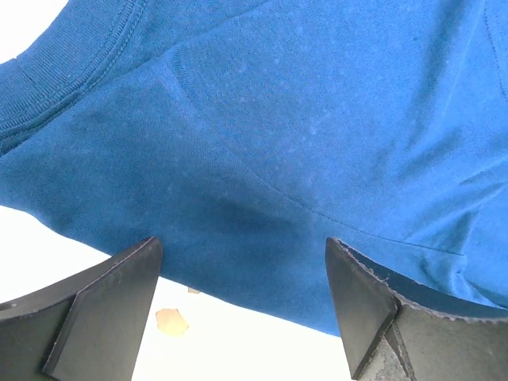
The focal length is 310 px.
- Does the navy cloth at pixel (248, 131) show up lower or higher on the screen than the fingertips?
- higher
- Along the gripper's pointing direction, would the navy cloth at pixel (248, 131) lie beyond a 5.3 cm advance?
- no
